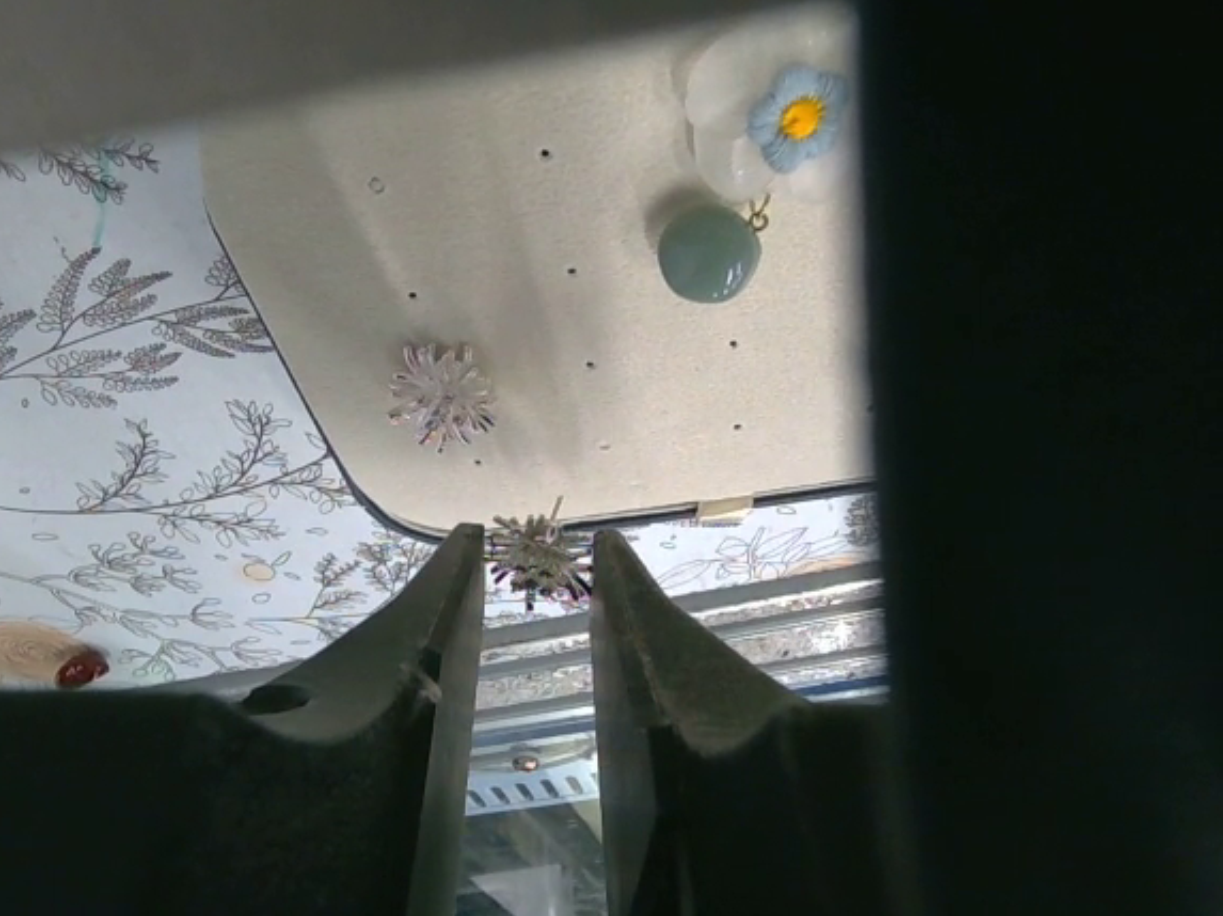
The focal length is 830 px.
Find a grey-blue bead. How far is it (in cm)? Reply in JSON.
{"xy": [707, 244], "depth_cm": 12.1}
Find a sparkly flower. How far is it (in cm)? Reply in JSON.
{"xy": [442, 391], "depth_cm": 14.7}
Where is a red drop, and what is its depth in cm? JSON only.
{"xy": [86, 665], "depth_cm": 27.3}
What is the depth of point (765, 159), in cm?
11.4
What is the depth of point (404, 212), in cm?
12.4
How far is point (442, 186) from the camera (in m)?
0.121
